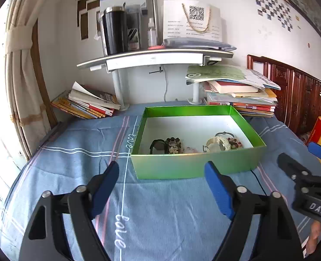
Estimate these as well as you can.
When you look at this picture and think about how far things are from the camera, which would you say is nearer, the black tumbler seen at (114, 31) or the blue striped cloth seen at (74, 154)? That would be the black tumbler.
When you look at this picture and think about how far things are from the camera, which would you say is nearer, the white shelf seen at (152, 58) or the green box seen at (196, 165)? That would be the green box.
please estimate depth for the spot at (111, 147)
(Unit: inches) The spot at (111, 147) sits about 14.3 in away.
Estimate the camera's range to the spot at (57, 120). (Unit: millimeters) It's about 492 mm away.
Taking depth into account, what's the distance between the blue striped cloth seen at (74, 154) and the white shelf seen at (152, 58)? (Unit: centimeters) About 34.7 cm apart.
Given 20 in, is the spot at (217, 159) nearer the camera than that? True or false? true
